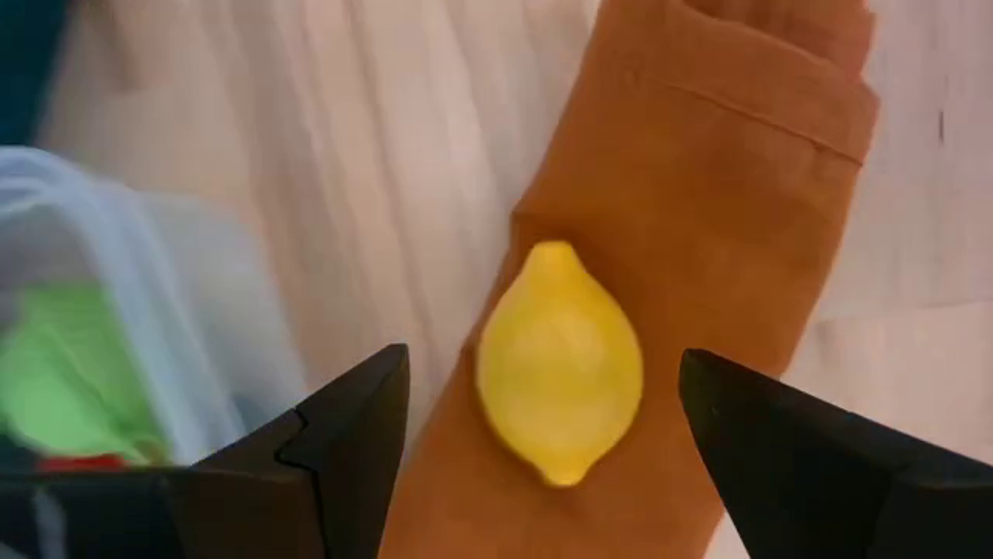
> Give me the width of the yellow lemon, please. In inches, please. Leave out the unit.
1.9
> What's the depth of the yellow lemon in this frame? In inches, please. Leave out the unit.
4.9
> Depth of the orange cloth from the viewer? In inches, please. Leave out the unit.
4.5
